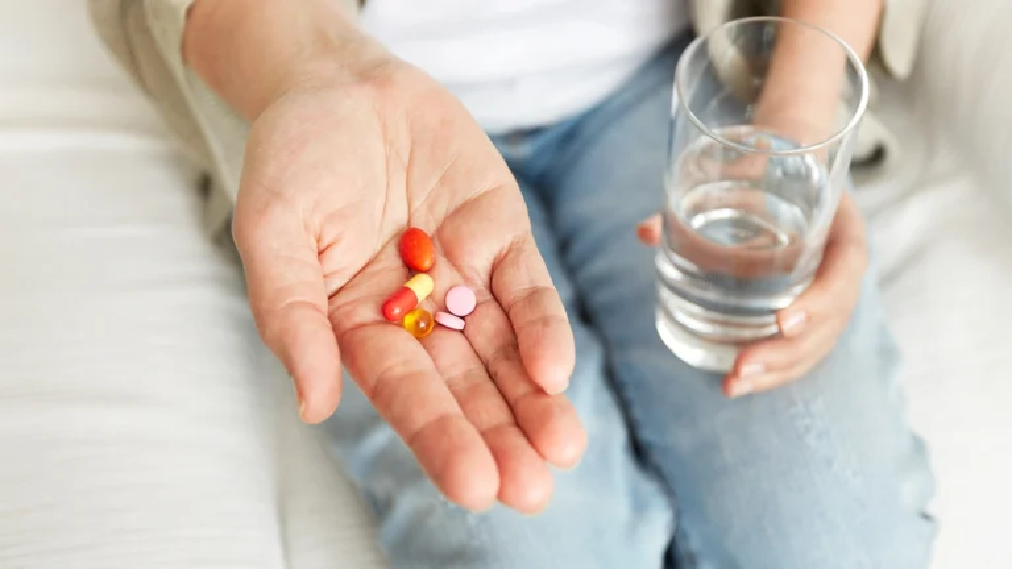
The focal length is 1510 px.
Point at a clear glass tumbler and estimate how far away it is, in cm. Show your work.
Location: (751, 181)
Edge pixels: (701, 368), (793, 20)
Size in the image = sqrt((793 - 701)**2 + (368 - 20)**2) = 360 px
True size ~ 13.0 cm
Distance = focal length * true size / size in the image = 1510 * 13.0 / 360 = 54.5 cm
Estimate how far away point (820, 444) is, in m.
0.536
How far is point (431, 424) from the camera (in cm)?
44.3
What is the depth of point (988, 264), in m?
0.602
